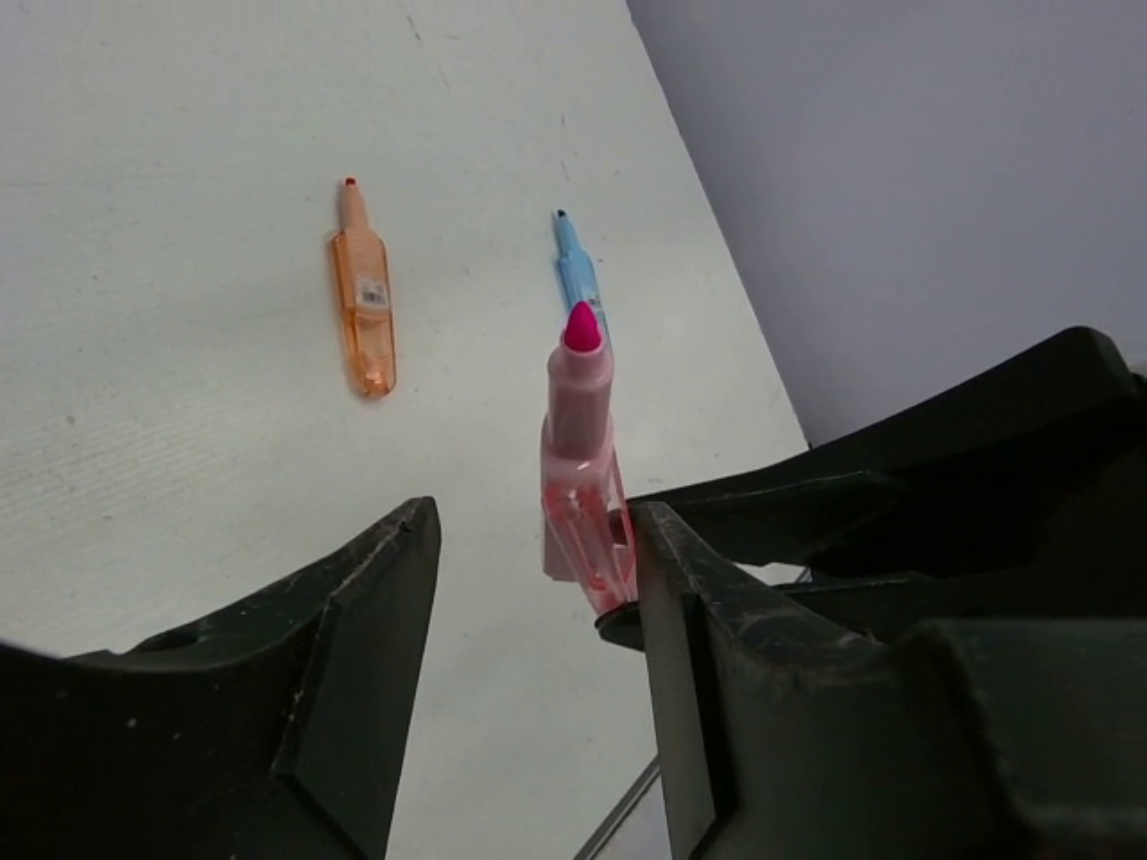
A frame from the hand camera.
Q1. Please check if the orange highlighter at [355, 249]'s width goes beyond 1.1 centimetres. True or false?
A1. true

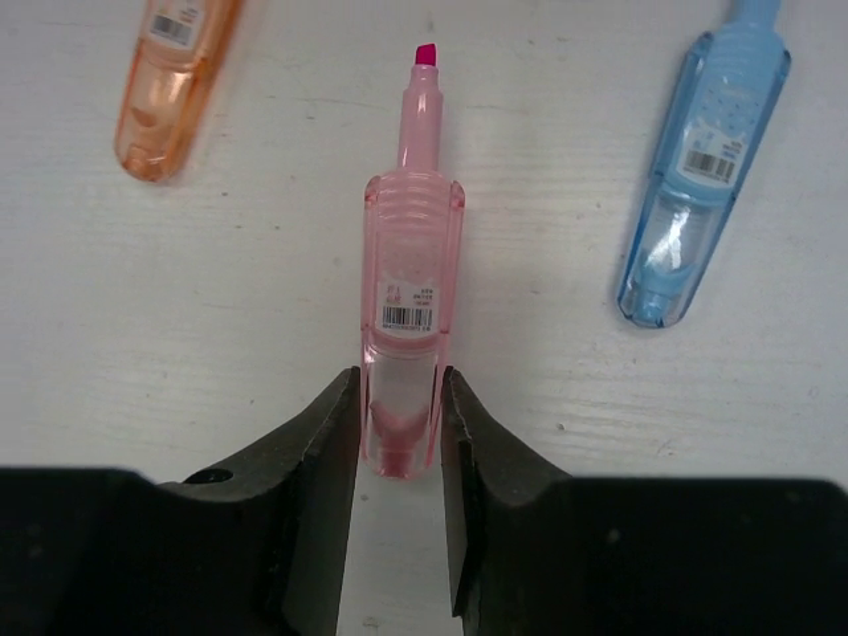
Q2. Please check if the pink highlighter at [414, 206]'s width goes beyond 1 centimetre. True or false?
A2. true

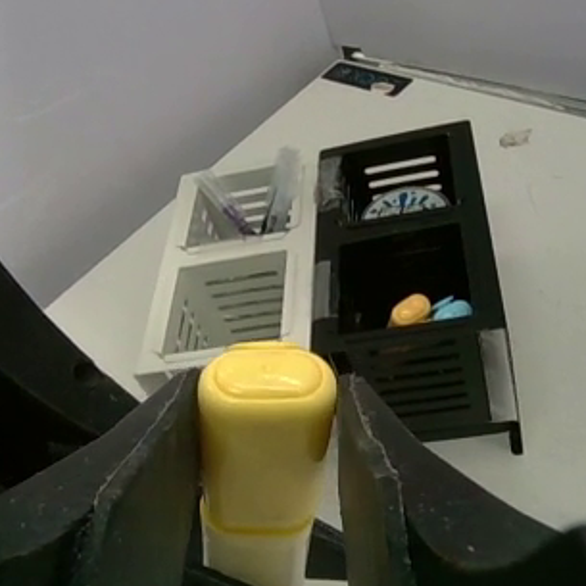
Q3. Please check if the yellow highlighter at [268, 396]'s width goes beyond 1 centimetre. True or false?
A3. true

